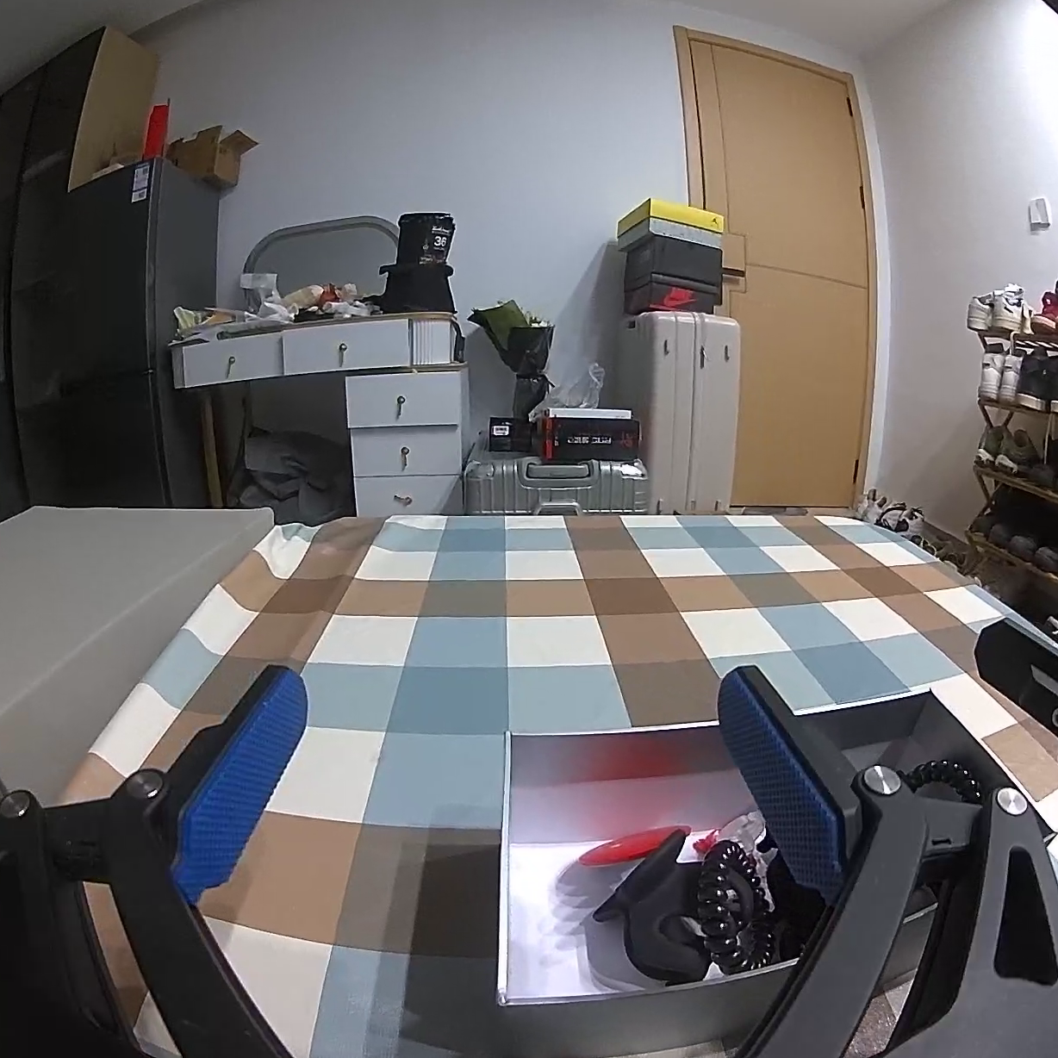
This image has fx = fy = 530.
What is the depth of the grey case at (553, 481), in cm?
131.3
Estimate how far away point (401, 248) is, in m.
1.385
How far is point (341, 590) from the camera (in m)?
0.405
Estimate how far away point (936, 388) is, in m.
1.522
